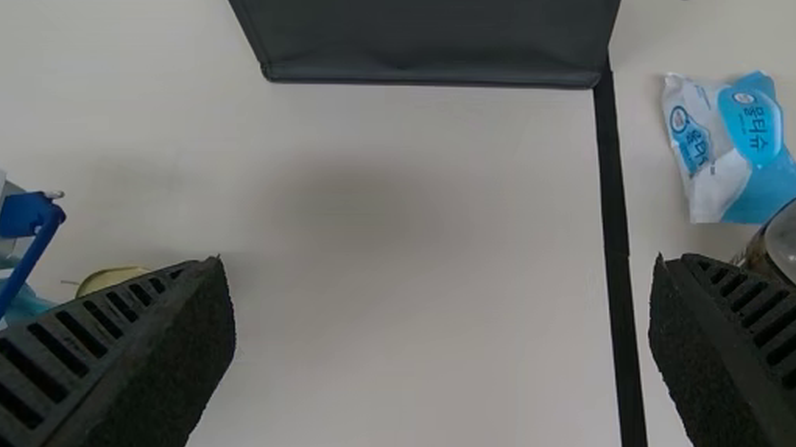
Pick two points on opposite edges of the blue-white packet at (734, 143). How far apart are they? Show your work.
True size ≈ 8.1 cm
Opposite edges: (676, 160), (784, 129)
Size in the image = sqrt((784 - 676)^2 + (160 - 129)^2) = 112 px
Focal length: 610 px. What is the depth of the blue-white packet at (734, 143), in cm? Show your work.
Distance from the camera = focal length * true size / size in the image = 610 * 8.1 / 112 = 44.1 cm
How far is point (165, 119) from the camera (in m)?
0.520
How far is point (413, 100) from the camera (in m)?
0.531
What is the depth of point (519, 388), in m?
0.430
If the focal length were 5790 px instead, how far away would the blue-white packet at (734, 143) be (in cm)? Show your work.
Distance from the camera = focal length * true size / size in the image = 5790 * 8.1 / 112 = 418.7 cm
